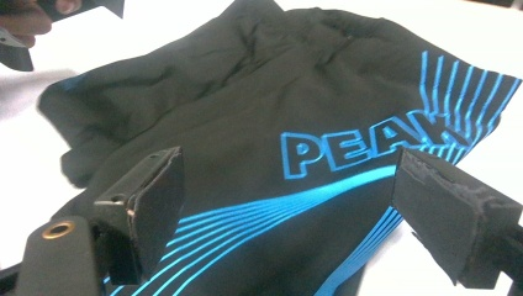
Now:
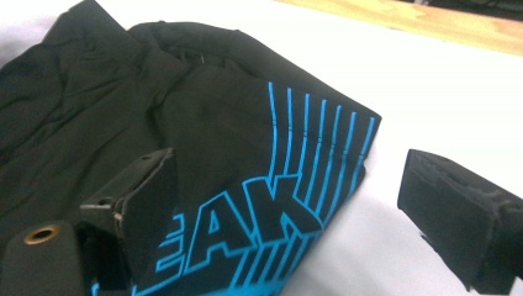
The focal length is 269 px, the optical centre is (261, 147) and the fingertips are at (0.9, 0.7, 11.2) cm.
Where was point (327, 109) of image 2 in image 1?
[473, 72]
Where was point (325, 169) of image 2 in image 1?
[464, 116]
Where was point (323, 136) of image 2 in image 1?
[466, 92]
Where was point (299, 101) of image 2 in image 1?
[447, 66]
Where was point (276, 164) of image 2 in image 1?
[430, 106]
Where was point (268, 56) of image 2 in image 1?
[411, 38]
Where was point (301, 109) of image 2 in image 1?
[448, 72]
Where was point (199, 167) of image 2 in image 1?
[364, 103]
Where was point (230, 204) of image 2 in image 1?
[398, 124]
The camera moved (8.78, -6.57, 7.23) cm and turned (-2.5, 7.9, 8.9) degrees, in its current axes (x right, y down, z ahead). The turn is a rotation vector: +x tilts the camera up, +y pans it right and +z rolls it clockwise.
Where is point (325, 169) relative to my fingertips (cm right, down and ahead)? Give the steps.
In image 1: (464, 116)
Lens distortion: small
Without the rotation = (464, 116) rotated by (2.5, -7.9, -8.9) degrees = (405, 81)
Disparity in y = 81 - 169 = -88 px
Pixels from centre = 81 - 147 = -66 px
Depth = (focal length * move down - pixels from centre * move ahead) / disparity = (269 * (-6.57) - (-66) * 7.23) / (-88) = (-1767.33 - (-477.18)) / (-88) = -1290.15 / (-88) = 14.7 cm
Right of the camera = (x - centre x) * depth / focal length = (325 - 261) * 14.7 / 269 = 3.5 cm
Down from the camera = (y - centre y) * depth / focal length = (169 - 147) * 14.7 / 269 = 1.2 cm
Offset = (right, down, depth) - fingertips = (3.5, 1.2, 14.7) - (0.9, 0.7, 11.2) = (2.6, 0.5, 3.5) cm
Between the fingers? no
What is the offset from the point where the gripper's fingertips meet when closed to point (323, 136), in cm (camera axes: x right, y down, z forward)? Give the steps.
In image 1: (466, 92)
Lens distortion: small
Without the rotation = (466, 92) rotated by (2.5, -7.9, -8.9) degrees = (404, 59)
Disparity in x = 404 - 323 = 81 px
Pixels from centre = 404 - 261 = 143 px
Depth = (focal length * move right - pixels from centre * move ahead) / disparity = (269 * 8.78 - 143 * 7.23) / 81 = (2361.82 - 1033.89) / 81 = 1327.93 / 81 = 16.4 cm
Right of the camera = (x - centre x) * depth / focal length = (323 - 261) * 16.4 / 269 = 3.8 cm
Down from the camera = (y - centre y) * depth / focal length = (136 - 147) * 16.4 / 269 = -0.7 cm
Offset = (right, down, depth) - fingertips = (3.8, -0.7, 16.4) - (0.9, 0.7, 11.2) = (2.9, -1.4, 5.2) cm
Between the fingers? no
